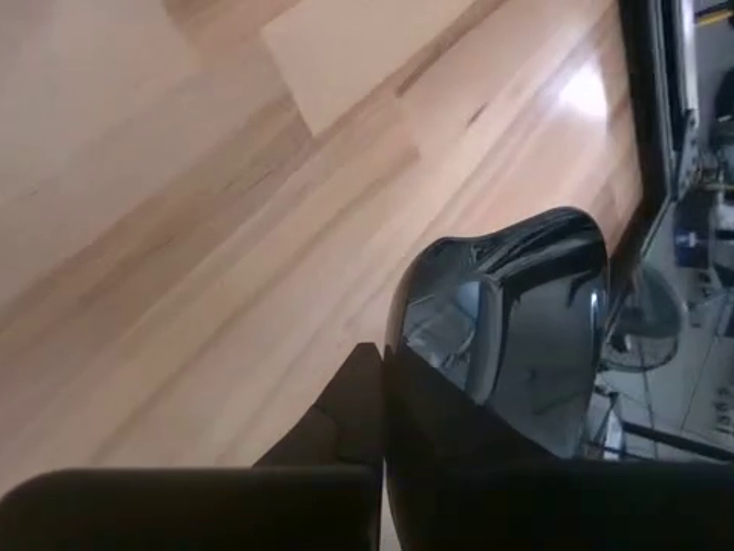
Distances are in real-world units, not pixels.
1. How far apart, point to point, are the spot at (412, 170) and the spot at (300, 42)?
Just about 0.079 m.
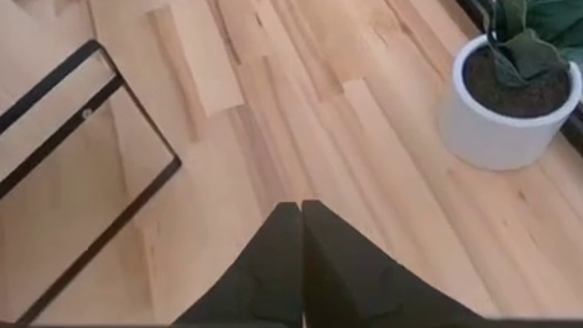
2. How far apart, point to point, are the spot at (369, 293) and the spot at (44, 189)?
Just about 0.474 m.
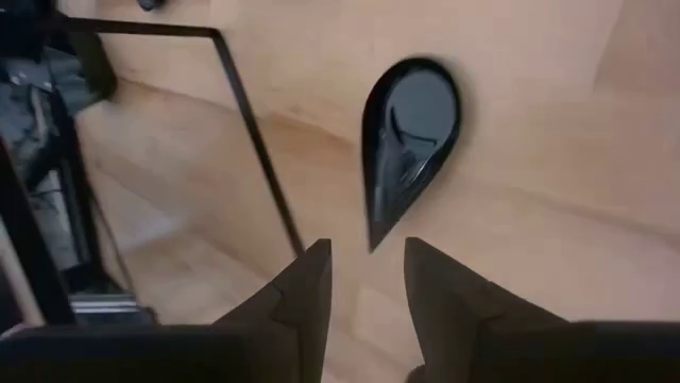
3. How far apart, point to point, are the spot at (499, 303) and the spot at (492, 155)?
Just about 0.108 m.
